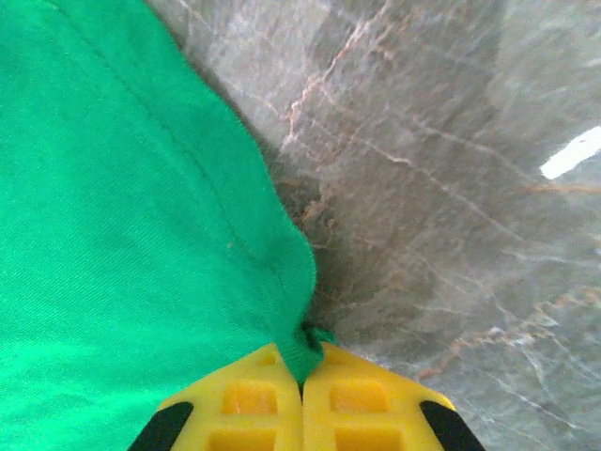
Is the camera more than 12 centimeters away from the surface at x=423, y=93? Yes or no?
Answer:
No
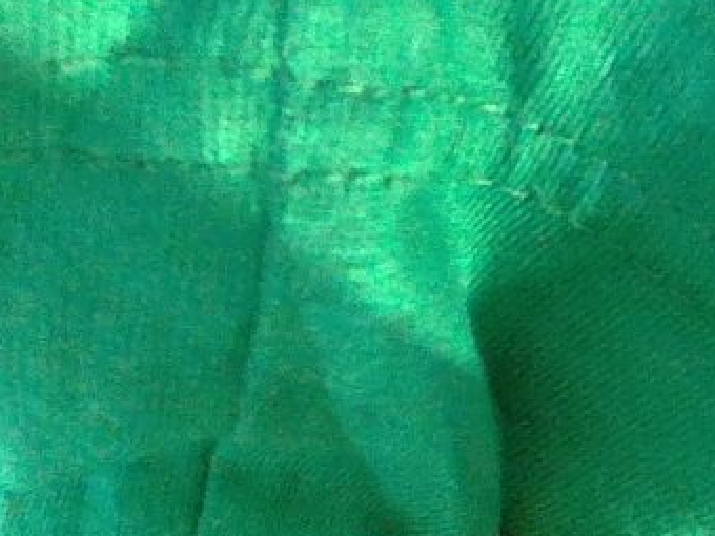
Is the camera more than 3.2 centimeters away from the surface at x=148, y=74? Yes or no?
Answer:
Yes
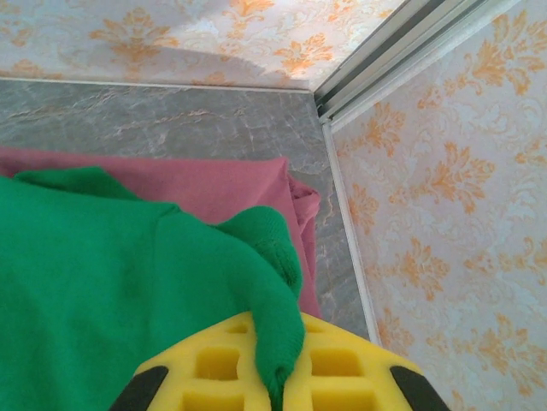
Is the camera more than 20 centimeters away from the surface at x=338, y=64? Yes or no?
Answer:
Yes
